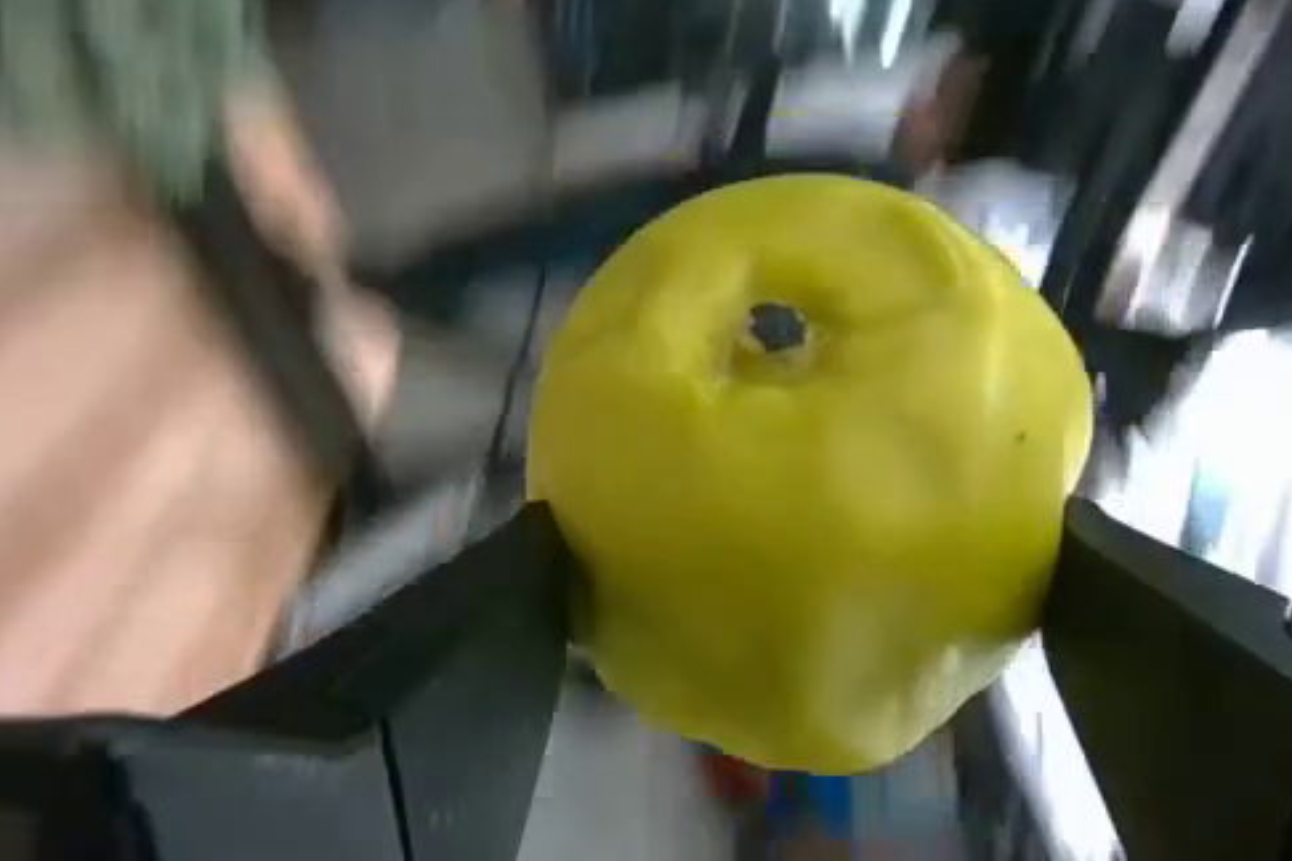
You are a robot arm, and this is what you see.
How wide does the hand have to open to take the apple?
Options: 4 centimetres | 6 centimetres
6 centimetres
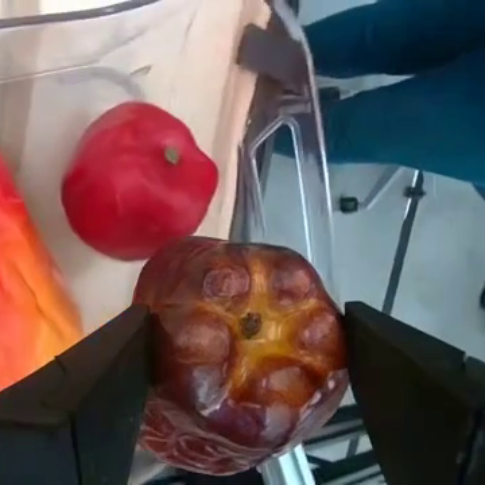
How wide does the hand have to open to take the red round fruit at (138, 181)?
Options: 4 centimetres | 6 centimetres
6 centimetres
